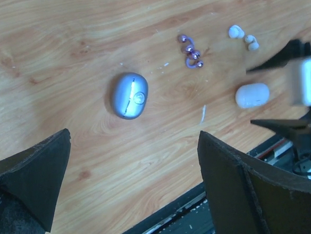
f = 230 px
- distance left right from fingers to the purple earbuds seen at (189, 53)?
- Best guess: 8.4 cm to the right.
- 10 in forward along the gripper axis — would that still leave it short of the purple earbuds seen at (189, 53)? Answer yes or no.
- No
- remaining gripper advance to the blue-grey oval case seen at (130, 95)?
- Still 12.1 cm.
